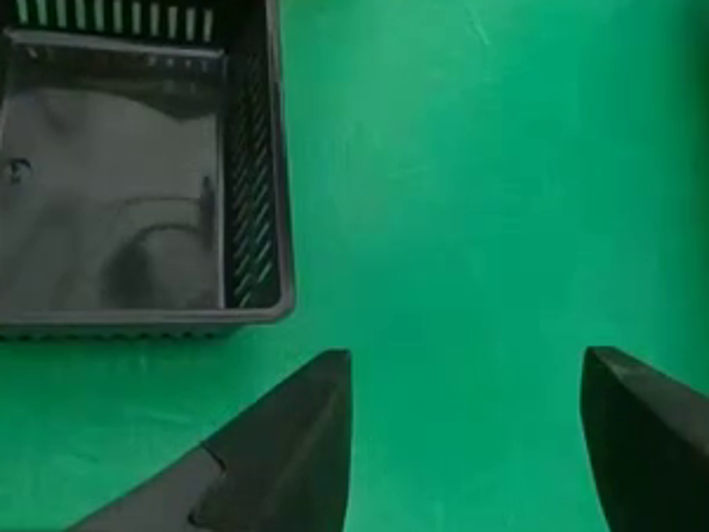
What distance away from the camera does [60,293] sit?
0.26 metres

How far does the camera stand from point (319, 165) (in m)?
0.30

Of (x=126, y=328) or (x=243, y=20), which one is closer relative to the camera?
(x=126, y=328)

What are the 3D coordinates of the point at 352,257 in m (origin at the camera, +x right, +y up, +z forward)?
(-0.001, 0.003, 0.287)

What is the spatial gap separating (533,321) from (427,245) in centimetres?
5.0

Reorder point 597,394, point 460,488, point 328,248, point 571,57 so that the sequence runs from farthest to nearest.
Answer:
point 571,57
point 328,248
point 460,488
point 597,394

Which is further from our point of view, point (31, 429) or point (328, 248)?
point (328, 248)

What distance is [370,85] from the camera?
0.33m

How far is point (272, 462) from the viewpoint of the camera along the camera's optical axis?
0.07 meters

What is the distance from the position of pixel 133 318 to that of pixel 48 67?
0.442 feet

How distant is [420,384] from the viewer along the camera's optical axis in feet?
0.89

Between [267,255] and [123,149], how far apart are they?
0.287 feet

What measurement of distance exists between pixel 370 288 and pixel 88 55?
0.467ft

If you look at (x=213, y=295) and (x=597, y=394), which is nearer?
(x=597, y=394)

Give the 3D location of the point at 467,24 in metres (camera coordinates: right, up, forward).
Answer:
(0.054, 0.114, 0.357)

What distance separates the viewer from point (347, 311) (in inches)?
10.91

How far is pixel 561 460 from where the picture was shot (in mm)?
270

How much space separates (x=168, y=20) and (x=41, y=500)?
181 millimetres

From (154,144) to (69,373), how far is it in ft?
0.30

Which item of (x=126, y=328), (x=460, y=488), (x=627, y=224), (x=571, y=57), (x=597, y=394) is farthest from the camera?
(x=571, y=57)

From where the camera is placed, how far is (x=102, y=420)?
0.24 meters

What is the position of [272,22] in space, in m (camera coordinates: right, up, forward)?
(-0.028, 0.083, 0.259)

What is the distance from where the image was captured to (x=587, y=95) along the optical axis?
0.35 m
